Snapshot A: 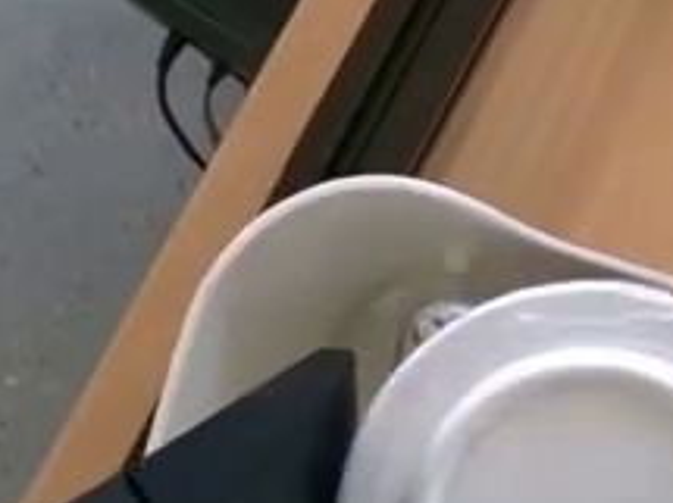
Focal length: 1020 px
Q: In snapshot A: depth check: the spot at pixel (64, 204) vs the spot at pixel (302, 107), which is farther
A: the spot at pixel (64, 204)
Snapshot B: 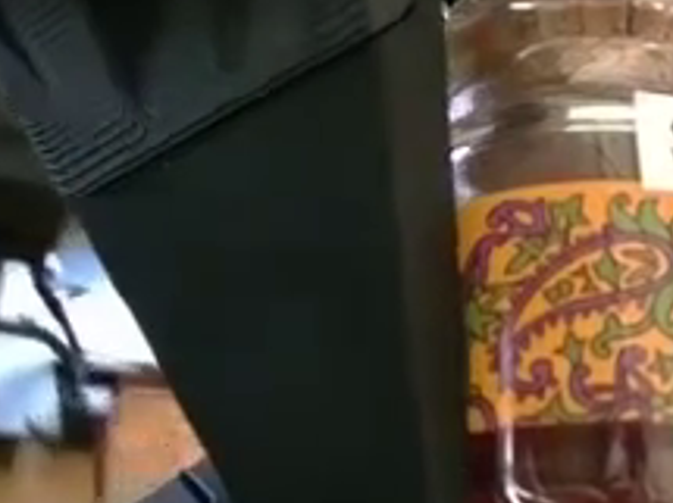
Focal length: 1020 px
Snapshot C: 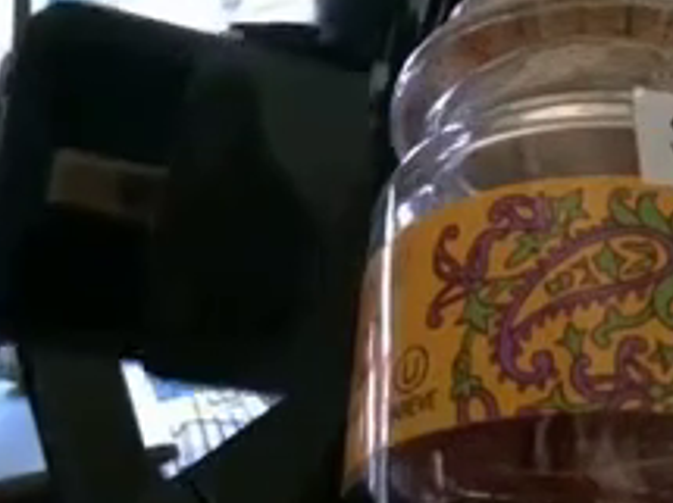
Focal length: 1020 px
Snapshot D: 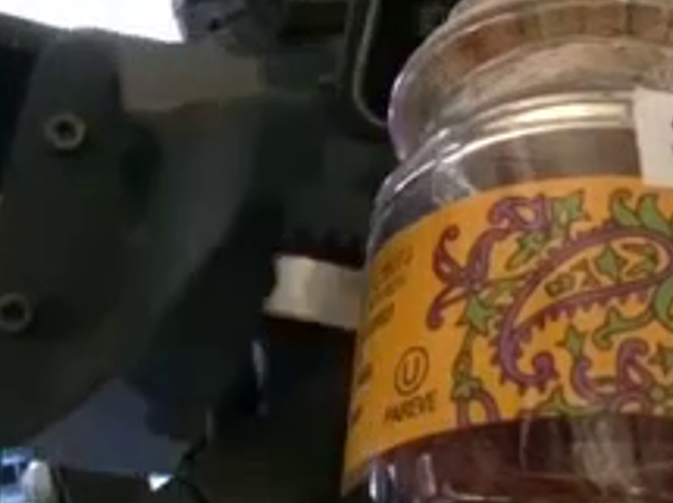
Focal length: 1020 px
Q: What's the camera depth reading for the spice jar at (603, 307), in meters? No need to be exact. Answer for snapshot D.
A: approx. 0.07 m
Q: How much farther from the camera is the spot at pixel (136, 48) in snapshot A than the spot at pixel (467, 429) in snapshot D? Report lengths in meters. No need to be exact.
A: 1.03 m
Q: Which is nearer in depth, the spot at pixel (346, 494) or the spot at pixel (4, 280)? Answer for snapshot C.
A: the spot at pixel (346, 494)
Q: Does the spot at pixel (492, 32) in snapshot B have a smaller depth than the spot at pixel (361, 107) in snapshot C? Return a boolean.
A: true
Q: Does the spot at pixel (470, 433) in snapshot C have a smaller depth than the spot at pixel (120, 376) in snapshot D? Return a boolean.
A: true
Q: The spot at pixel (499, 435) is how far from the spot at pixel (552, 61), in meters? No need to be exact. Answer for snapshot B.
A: approx. 0.03 m
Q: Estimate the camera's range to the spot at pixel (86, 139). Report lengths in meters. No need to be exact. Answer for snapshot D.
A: approx. 0.15 m
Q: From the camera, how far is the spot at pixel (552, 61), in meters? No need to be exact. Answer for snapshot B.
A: approx. 0.09 m
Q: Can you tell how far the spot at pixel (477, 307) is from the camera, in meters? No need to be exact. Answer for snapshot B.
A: approx. 0.08 m
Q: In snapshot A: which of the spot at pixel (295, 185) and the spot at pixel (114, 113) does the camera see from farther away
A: the spot at pixel (114, 113)
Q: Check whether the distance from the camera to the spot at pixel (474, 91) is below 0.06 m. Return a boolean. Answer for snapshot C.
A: false
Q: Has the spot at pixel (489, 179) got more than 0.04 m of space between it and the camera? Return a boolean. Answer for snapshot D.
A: true
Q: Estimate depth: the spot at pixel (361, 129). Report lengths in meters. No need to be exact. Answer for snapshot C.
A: approx. 0.18 m
